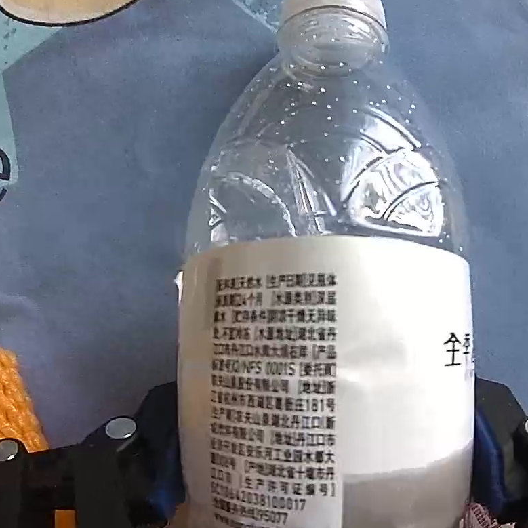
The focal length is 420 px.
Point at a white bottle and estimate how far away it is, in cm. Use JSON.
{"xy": [325, 374], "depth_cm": 6.7}
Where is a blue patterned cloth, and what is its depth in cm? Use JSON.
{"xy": [76, 87], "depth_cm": 11.9}
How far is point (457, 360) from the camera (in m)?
0.08
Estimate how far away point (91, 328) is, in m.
0.12
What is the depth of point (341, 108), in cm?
8.8
